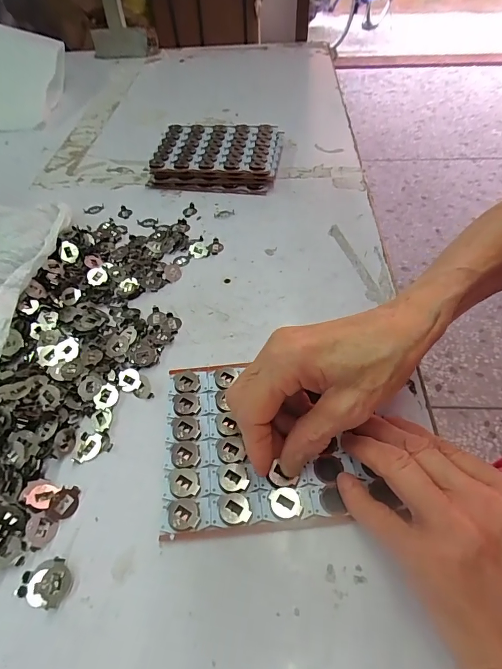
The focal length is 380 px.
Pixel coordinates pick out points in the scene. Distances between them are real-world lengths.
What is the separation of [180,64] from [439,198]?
149.4cm

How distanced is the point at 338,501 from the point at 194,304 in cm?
19.5

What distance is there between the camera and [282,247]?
0.373m

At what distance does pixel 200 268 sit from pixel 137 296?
65mm

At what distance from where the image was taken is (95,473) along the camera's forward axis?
241 millimetres

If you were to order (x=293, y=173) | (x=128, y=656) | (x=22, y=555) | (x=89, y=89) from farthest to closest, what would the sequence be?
(x=89, y=89) → (x=293, y=173) → (x=22, y=555) → (x=128, y=656)

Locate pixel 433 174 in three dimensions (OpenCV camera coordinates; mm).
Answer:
(960, -839, 1976)

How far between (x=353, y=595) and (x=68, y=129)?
68.3 cm

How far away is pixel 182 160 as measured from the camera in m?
0.450

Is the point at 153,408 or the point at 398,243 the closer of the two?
the point at 153,408

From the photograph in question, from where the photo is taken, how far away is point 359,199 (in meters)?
0.421

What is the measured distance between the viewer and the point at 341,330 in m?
0.207

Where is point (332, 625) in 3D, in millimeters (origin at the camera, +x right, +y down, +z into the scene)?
(40, 145, 188)

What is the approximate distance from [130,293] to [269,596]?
25.3 cm

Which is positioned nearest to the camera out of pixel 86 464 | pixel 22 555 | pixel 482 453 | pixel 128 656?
pixel 128 656

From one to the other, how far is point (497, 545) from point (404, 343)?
0.318ft

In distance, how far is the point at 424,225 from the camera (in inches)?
67.18

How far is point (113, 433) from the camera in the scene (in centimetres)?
25.7

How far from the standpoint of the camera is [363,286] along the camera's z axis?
1.100 feet

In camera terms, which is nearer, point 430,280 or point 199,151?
point 430,280

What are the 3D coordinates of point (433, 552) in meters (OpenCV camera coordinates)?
(0.081, 0.097, 0.168)

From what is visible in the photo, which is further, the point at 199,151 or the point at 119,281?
the point at 199,151

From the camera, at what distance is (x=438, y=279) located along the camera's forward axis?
0.768 feet
